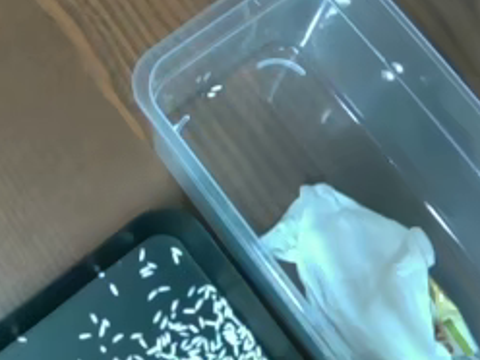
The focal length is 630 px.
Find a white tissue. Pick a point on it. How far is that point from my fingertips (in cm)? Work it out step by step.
Where the fingertips would meet: pixel (207, 338), depth: about 9.5 cm
White tissue: pixel (362, 258), depth: about 35.7 cm
Ahead = object depth - fingertip depth = 35.7 - 9.5 = 26.2 cm
Right of the fingertips: about 8.5 cm
Down from the fingertips: about 4.7 cm
Total distance = sqrt(ahead^2 + right^2 + down^2) = sqrt(26.2^2 + 8.5^2 + 4.7^2) = 27.9 cm
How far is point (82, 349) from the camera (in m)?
0.341
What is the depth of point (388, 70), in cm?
37.6
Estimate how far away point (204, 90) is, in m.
0.390
